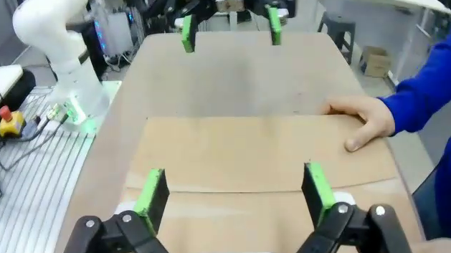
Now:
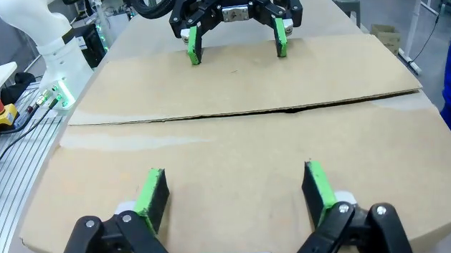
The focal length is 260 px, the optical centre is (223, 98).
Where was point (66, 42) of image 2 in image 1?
[81, 63]
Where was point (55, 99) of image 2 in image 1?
[66, 115]
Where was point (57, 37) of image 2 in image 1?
[73, 58]
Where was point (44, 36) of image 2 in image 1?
[60, 56]
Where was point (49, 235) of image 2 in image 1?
out of view
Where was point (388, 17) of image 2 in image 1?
[380, 37]
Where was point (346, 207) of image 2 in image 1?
on the gripper
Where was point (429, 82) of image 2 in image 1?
hidden
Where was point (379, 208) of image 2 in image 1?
on the gripper
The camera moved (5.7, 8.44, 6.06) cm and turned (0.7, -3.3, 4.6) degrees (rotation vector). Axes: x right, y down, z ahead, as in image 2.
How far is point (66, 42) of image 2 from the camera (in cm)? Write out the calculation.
Same point in image 1: (81, 63)
Lens distortion: too large to triangulate
Estimated depth ≈ 56.9 cm
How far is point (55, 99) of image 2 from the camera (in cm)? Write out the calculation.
Same point in image 1: (66, 115)
Lens distortion: too large to triangulate
Estimated depth ≈ 61.4 cm
